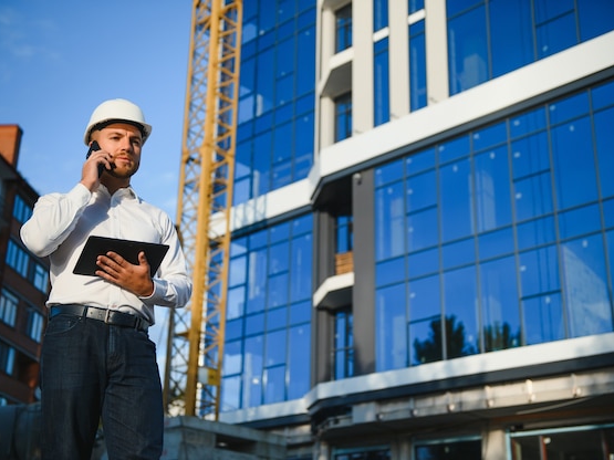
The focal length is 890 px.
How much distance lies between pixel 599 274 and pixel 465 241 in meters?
4.37

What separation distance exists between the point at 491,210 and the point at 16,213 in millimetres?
30634

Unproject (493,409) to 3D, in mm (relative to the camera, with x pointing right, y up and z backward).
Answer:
(5182, -4983, -24726)

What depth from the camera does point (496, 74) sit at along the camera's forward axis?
27.0 m

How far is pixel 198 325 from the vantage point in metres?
40.4

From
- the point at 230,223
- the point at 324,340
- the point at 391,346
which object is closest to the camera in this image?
the point at 391,346

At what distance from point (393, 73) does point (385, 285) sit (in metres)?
7.40

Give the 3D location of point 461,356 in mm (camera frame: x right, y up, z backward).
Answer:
(4350, -3558, -25050)

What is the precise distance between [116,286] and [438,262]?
75.4ft

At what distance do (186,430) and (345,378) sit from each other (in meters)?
6.59

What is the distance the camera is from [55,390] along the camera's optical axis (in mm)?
3876

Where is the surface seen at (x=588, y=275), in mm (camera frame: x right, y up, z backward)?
(7276, -1189, -23110)

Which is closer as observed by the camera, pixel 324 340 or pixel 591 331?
pixel 591 331

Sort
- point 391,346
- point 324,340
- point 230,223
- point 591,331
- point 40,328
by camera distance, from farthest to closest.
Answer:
point 40,328 > point 230,223 > point 324,340 > point 391,346 > point 591,331

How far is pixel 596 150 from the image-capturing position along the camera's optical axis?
2413 cm

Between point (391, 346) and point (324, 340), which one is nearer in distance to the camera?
point (391, 346)

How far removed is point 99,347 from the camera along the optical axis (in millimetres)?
3951

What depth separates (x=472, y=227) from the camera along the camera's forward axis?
85.8ft

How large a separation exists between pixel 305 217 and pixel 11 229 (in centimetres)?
1932

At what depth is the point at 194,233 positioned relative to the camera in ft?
137

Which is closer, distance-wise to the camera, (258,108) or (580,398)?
(580,398)

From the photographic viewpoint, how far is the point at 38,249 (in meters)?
4.01

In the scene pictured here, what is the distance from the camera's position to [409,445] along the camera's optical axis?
1100 inches
